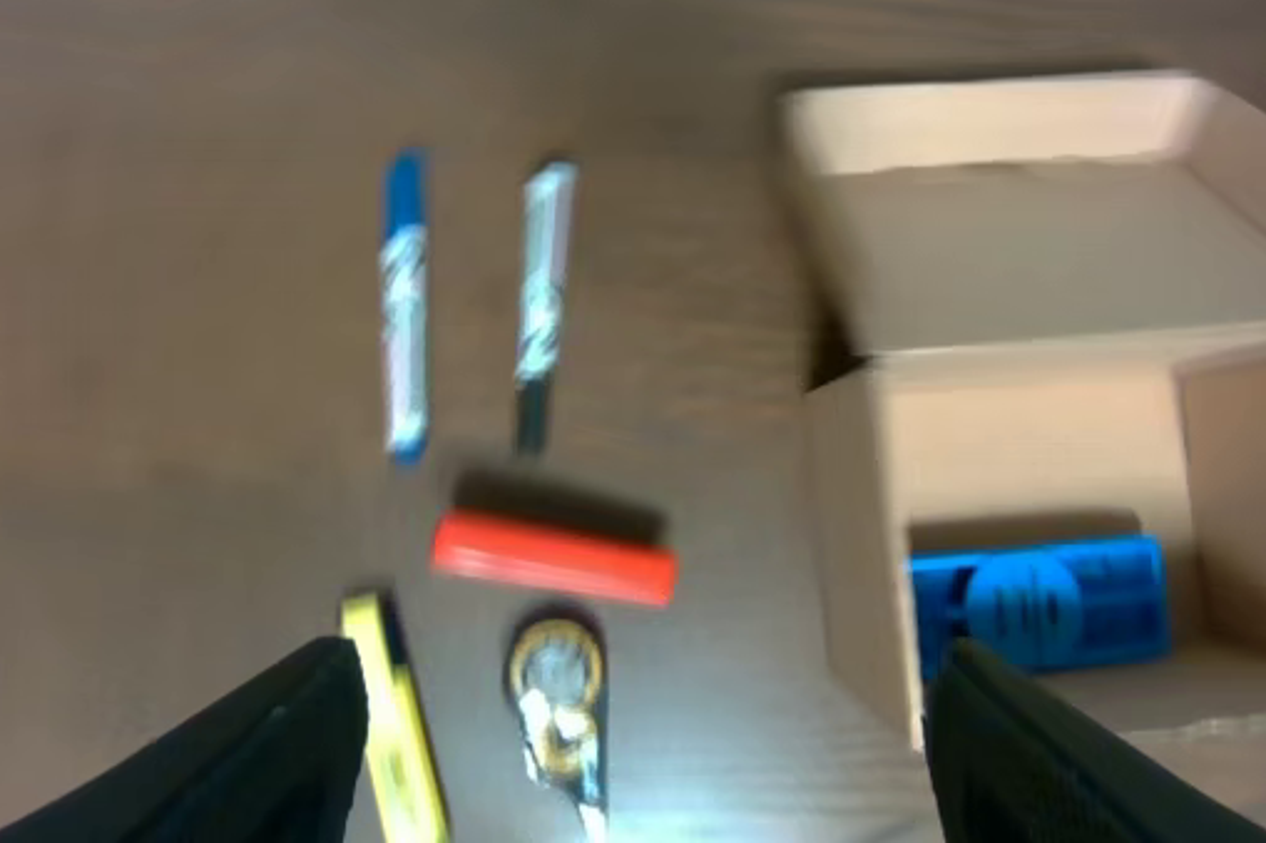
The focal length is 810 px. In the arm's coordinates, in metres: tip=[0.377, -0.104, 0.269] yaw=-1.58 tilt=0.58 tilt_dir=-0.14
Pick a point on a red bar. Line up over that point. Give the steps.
Red bar: at (553, 558)
Going straight down, the gripper lands at: (586, 544)
Gap right in the image ≈ -0.014 m
Gap up in the image ≈ -0.005 m
Image right, in the arm's axes = (cos(yaw), sin(yaw)) = (cos(-1.58), sin(-1.58)) = (-0.009, -1.000)
Image up, in the arm's axes = (-sin(yaw), cos(yaw)) = (1.000, -0.009)
Move = gap right × image right + gap up × image up = -0.014 × (-0.009, -1.000) + (-0.005) × (1.000, -0.009) = (-0.005, 0.014) m
Target = tip + move = (0.377, -0.104) + (-0.005, 0.014) = (0.372, -0.090) m
Distance to move = √((-0.005)² + 0.014²) = 0.015 m
Lined up already (within 0.02 m)? 0.015 < 0.02, so yes
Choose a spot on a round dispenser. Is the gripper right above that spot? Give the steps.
Round dispenser: at (555, 692)
Going straight down, the gripper lands at: (586, 544)
Gap right in the image ≈ -0.011 m
Gap up in the image ≈ -0.066 m
Image right, in the arm's axes = (cos(yaw), sin(yaw)) = (cos(-1.58), sin(-1.58)) = (-0.009, -1.000)
Image up, in the arm's axes = (-sin(yaw), cos(yaw)) = (1.000, -0.009)
Move = gap right × image right + gap up × image up = -0.011 × (-0.009, -1.000) + (-0.066) × (1.000, -0.009) = (-0.066, 0.012) m
Target = tip + move = (0.377, -0.104) + (-0.066, 0.012) = (0.311, -0.092) m
Distance to move = √((-0.066)² + 0.012²) = 0.067 m
Lined up (within 0.02 m)? 0.067 ≥ 0.02, so no
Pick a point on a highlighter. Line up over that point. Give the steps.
Highlighter: at (396, 719)
Going straight down, the gripper lands at: (586, 544)
Gap right in the image ≈ -0.079 m
Gap up in the image ≈ -0.077 m
Image right, in the arm's axes = (cos(yaw), sin(yaw)) = (cos(-1.58), sin(-1.58)) = (-0.009, -1.000)
Image up, in the arm's axes = (-sin(yaw), cos(yaw)) = (1.000, -0.009)
Move = gap right × image right + gap up × image up = -0.079 × (-0.009, -1.000) + (-0.077) × (1.000, -0.009) = (-0.076, 0.080) m
Target = tip + move = (0.377, -0.104) + (-0.076, 0.080) = (0.301, -0.024) m
Distance to move = √((-0.076)² + 0.080²) = 0.110 m
Lined up already (within 0.02 m)? 0.110 ≥ 0.02, so no
